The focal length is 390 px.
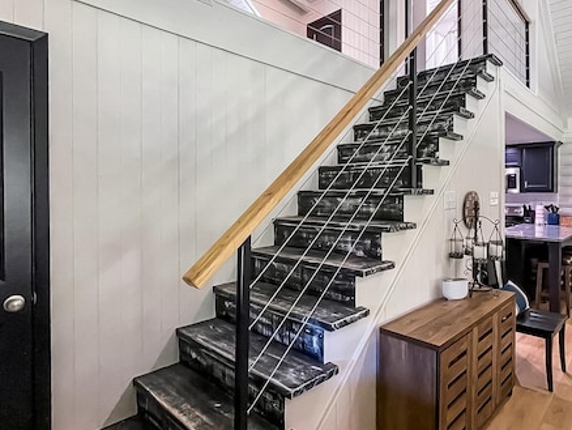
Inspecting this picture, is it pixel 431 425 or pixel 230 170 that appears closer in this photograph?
pixel 431 425

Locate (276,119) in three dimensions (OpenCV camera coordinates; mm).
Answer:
(-52, -644, 2729)

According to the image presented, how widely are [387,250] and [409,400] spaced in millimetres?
743

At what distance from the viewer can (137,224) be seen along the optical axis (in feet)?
7.06

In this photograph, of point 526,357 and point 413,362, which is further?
point 526,357

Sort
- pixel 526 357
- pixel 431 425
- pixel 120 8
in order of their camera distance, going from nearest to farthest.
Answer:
pixel 431 425
pixel 120 8
pixel 526 357

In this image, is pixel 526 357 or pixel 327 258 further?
pixel 526 357

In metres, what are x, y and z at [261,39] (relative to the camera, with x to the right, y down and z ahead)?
(-0.14, -1.13, 2.63)

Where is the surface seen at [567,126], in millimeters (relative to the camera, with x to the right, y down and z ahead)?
(4358, -1378, 5657)

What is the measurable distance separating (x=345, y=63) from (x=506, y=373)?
256 cm

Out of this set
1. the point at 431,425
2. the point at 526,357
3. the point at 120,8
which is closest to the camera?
the point at 431,425

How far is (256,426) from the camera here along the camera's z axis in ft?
5.12

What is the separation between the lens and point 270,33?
2678 mm

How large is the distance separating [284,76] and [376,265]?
1.54 m

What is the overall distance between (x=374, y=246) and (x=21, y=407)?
1.75 m

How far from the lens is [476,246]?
2.45 meters

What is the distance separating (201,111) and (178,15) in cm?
51

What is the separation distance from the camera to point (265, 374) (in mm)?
1640

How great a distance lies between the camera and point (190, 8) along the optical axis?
232 cm

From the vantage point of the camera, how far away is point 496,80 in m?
3.14

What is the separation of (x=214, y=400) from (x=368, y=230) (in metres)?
1.12

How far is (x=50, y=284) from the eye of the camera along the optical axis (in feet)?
6.24

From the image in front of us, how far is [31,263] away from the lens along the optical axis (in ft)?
6.08
